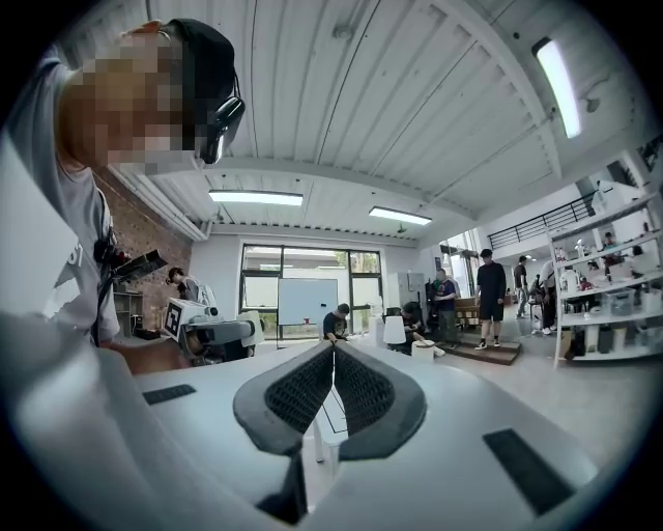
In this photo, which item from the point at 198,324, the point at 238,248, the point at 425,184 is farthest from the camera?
the point at 238,248

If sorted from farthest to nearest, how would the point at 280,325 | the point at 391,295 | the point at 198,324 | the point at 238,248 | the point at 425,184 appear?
the point at 391,295 > the point at 238,248 > the point at 280,325 > the point at 425,184 > the point at 198,324

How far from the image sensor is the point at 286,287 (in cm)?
289.1

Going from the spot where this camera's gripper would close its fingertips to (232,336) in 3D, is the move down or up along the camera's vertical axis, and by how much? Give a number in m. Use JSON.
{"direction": "down", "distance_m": 0.058}

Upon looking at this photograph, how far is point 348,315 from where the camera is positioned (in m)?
3.745

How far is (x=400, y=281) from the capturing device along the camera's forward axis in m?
3.469

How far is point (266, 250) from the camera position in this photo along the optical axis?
11.514 feet

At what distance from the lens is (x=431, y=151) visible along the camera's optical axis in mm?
1444

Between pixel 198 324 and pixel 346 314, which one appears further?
pixel 346 314

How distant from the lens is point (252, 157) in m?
1.516

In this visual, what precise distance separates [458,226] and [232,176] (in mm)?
4448

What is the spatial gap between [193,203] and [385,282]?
456.3 cm

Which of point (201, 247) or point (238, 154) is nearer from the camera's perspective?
point (238, 154)

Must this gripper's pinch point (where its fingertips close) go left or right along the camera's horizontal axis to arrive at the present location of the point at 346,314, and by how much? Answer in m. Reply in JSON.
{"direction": "right", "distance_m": 0.222}

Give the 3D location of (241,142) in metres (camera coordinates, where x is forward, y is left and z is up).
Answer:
(1.295, 0.969, 1.297)

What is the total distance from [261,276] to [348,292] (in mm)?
2117

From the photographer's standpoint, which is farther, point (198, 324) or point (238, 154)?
point (238, 154)

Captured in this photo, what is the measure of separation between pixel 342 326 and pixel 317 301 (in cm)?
81.3

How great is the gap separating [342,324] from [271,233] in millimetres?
2347

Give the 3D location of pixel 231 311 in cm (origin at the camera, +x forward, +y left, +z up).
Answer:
(283.9, 207.7, -98.3)

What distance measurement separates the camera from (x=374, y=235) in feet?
13.035

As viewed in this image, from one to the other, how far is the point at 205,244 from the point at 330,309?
307.3 centimetres

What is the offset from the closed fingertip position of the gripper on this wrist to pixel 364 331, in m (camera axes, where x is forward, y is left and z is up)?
(3.714, -0.819, -1.684)

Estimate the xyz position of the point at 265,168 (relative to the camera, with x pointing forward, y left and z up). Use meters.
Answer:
(1.537, 0.753, 1.075)

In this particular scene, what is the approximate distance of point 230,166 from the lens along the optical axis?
1.426 m

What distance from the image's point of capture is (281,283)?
113.07 inches

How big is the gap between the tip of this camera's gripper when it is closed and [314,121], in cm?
177.7
